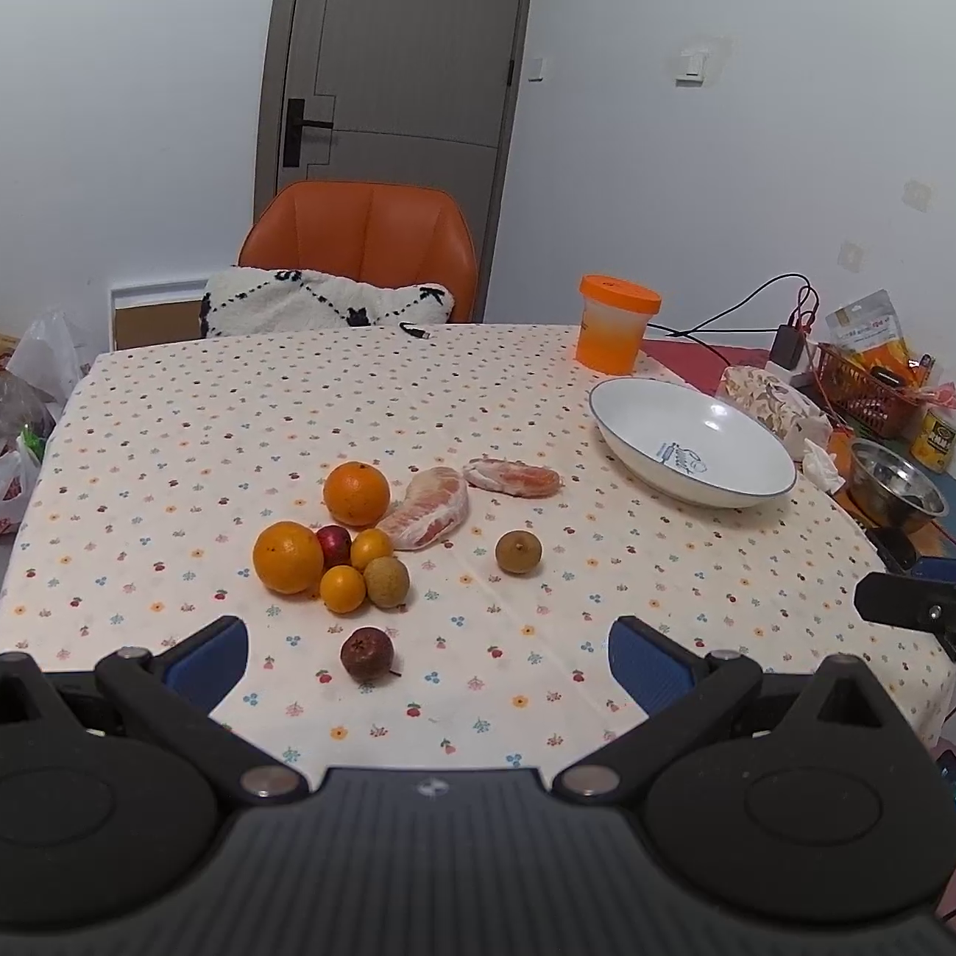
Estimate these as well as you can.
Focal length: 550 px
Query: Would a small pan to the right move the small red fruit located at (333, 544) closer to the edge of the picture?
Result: Yes
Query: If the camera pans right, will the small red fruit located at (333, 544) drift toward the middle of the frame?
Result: No
